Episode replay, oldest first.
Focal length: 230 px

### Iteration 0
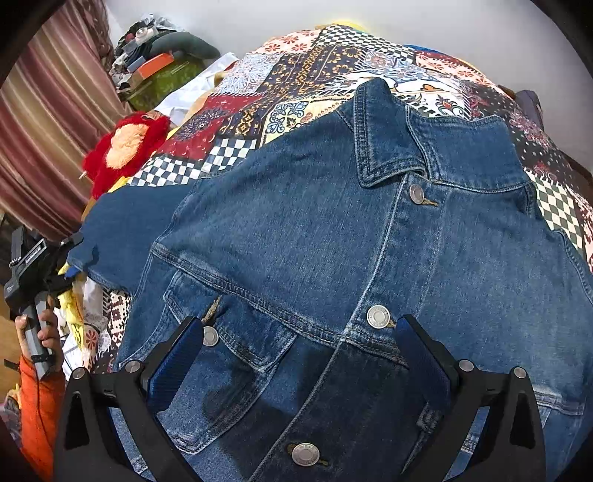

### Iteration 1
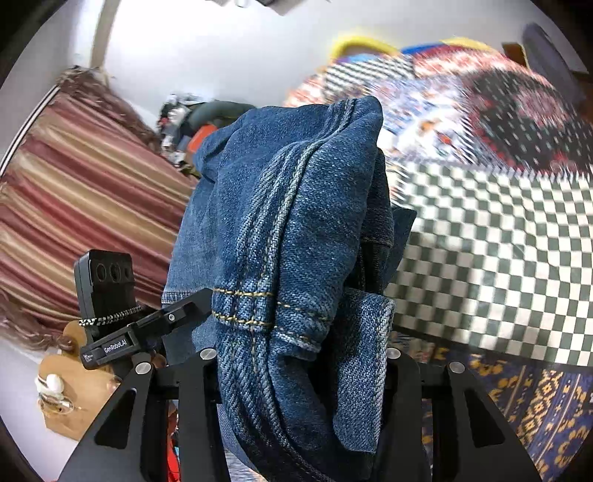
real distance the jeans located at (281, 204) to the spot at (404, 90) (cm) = 44
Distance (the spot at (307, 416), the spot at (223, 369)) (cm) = 3
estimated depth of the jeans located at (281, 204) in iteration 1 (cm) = 7
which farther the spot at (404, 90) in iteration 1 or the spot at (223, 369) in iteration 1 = spot at (404, 90) in iteration 1
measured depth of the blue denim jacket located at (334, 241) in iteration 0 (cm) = 17
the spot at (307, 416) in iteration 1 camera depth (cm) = 6
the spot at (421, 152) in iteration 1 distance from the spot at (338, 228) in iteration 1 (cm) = 24
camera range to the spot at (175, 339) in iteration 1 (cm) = 15
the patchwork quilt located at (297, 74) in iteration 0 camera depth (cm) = 36
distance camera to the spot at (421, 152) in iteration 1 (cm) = 23
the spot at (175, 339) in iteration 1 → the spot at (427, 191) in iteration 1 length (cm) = 28
